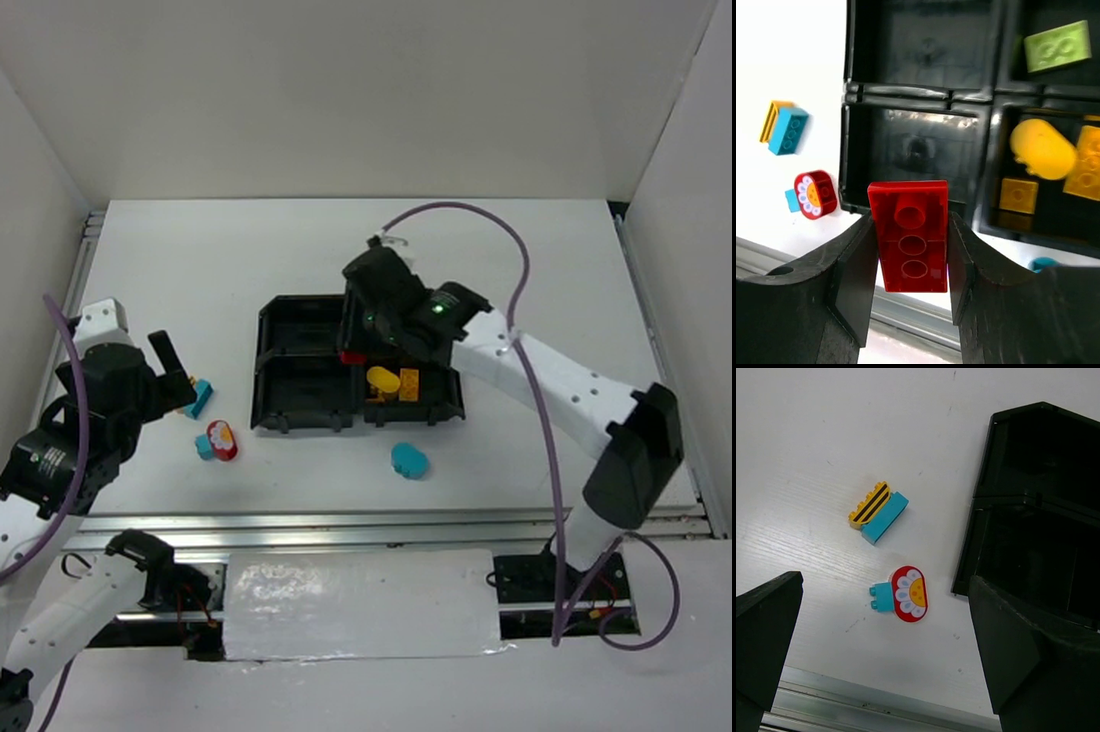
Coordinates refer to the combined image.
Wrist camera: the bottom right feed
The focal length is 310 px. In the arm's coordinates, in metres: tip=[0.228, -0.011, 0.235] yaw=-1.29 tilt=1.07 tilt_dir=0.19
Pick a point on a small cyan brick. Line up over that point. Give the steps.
Small cyan brick: at (880, 596)
Going straight down, the gripper lands at: (859, 593)
Offset right in the image ≈ 0.021 m
Offset up in the image ≈ -0.003 m
Image right, in the arm's axes = (cos(yaw), sin(yaw)) = (cos(-1.29), sin(-1.29)) = (0.277, -0.961)
Image up, in the arm's axes = (-sin(yaw), cos(yaw)) = (0.961, 0.277)
Move = offset right × image right + offset up × image up = 0.021 × (0.277, -0.961) + (-0.003) × (0.961, 0.277) = (0.003, -0.021) m
Goal = tip + move = (0.228, -0.011) + (0.003, -0.021) = (0.231, -0.032) m
Length of the move = √(0.003² + (-0.021)²) = 0.021 m
Already lined up (within 0.02 m)? 0.021 ≥ 0.02, so no
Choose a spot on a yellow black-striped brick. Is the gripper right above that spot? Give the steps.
Yellow black-striped brick: at (869, 503)
Going straight down, the gripper lands at: (859, 593)
Offset right in the image ≈ 0.006 m
Offset up in the image ≈ 0.102 m
Image right, in the arm's axes = (cos(yaw), sin(yaw)) = (cos(-1.29), sin(-1.29)) = (0.277, -0.961)
Image up, in the arm's axes = (-sin(yaw), cos(yaw)) = (0.961, 0.277)
Move = offset right × image right + offset up × image up = 0.006 × (0.277, -0.961) + 0.102 × (0.961, 0.277) = (0.100, 0.022) m
Goal = tip + move = (0.228, -0.011) + (0.100, 0.022) = (0.328, 0.011) m
Length of the move = √(0.100² + 0.022²) = 0.102 m
Lined up (within 0.02 m)? 0.102 ≥ 0.02, so no
